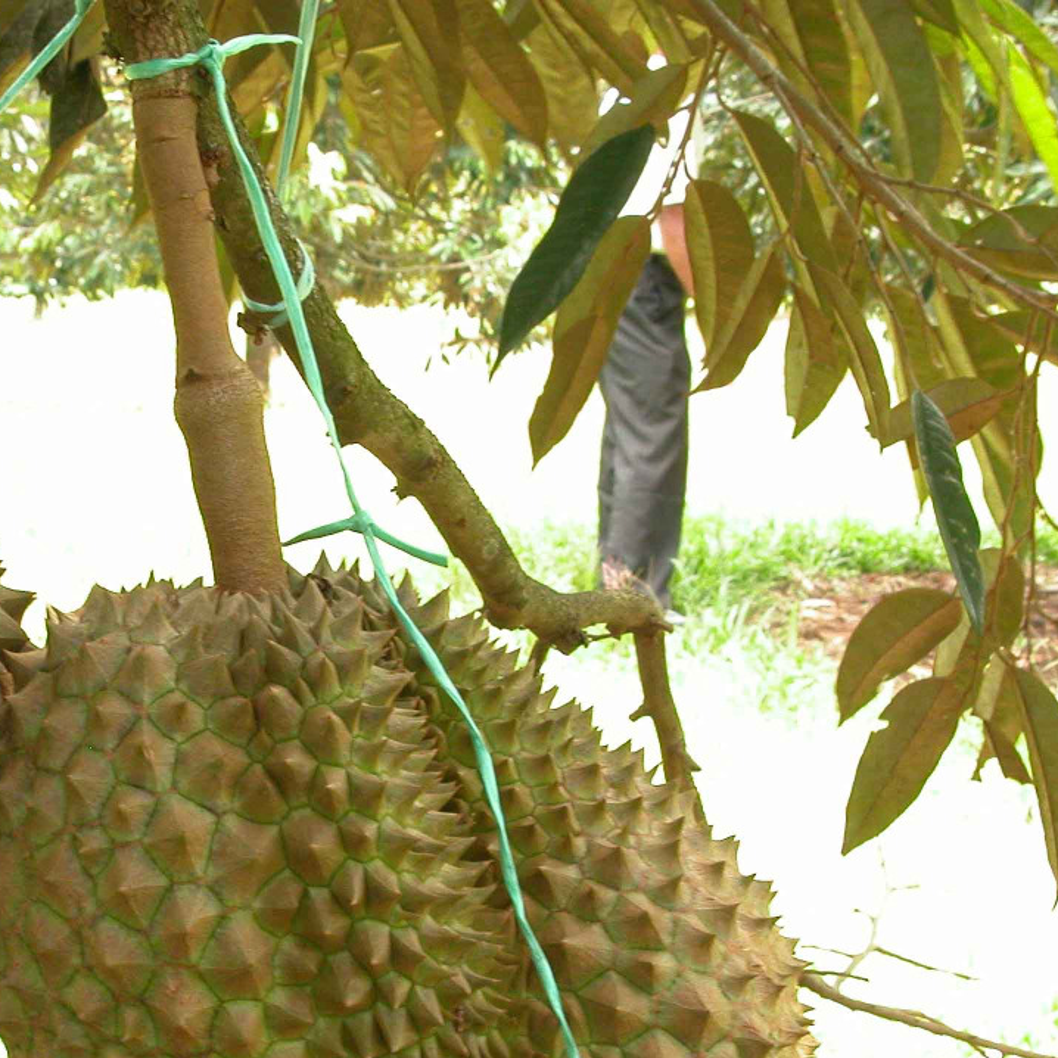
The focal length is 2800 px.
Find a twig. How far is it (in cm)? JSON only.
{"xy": [665, 713], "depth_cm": 103.2}
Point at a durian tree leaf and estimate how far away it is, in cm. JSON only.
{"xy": [572, 236], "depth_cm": 101.4}
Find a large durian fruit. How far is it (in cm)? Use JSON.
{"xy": [375, 961], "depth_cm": 86.1}
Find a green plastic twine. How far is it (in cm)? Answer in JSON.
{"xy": [438, 675], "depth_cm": 86.5}
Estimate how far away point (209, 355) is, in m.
0.894
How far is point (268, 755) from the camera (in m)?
0.871
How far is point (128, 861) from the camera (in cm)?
85.4
